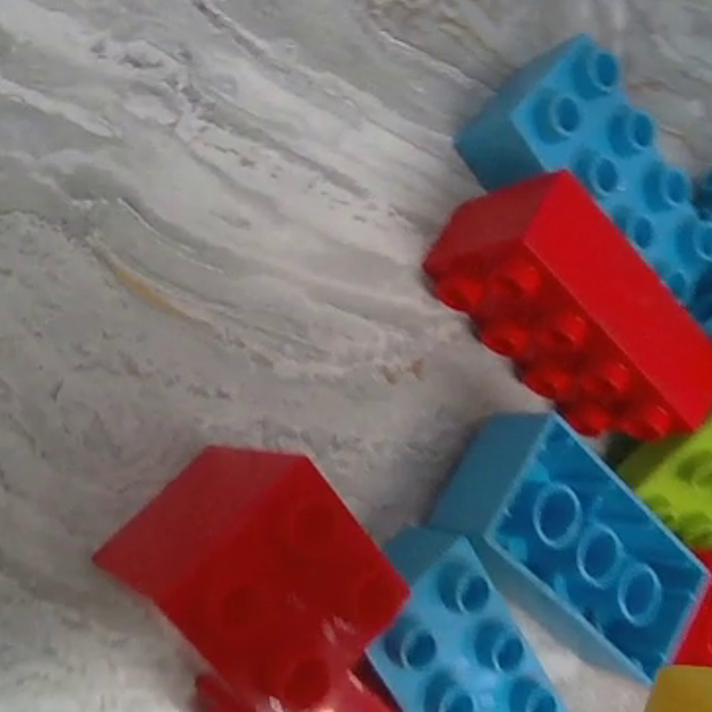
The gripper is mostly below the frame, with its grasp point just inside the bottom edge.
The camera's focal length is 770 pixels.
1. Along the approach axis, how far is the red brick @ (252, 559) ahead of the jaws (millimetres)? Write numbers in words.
Twenty-four millimetres
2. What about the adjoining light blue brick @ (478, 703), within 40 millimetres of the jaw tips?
No
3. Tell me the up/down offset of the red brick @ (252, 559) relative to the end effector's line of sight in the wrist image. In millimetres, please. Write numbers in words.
Up by four millimetres
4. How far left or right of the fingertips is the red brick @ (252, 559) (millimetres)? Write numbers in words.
Left by two millimetres
